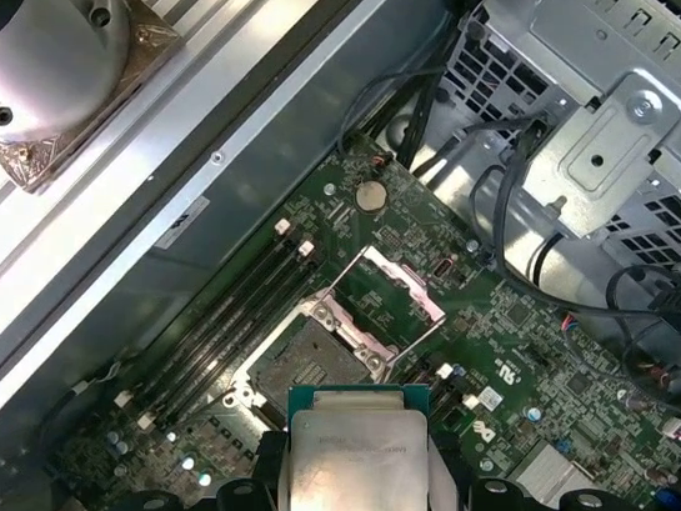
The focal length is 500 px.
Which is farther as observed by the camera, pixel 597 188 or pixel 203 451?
pixel 203 451

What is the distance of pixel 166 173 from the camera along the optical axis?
179mm

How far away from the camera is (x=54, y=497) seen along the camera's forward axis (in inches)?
11.61

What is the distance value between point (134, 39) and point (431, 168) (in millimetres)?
232

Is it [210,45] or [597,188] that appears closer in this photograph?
[597,188]

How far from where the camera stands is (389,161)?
324 mm

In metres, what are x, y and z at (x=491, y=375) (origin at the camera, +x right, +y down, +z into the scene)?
(0.097, 0.077, 0.320)

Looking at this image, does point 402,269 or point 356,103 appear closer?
point 356,103

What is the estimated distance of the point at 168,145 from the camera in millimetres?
357

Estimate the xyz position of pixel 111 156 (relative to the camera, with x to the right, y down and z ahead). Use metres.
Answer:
(-0.166, -0.072, 0.356)

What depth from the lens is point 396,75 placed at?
1.003 feet

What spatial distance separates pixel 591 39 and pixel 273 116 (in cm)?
17.9

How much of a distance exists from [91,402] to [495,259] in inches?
10.89

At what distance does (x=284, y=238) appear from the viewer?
318 mm

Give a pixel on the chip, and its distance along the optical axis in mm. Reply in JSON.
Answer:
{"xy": [357, 472], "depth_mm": 152}

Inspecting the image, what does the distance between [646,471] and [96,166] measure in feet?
1.393

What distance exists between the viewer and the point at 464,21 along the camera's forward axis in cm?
27.8

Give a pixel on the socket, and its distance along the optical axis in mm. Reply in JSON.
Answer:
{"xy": [310, 369], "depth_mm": 318}

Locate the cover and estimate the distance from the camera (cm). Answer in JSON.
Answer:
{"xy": [390, 299], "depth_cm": 32.4}

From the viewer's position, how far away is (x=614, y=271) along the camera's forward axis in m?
0.340
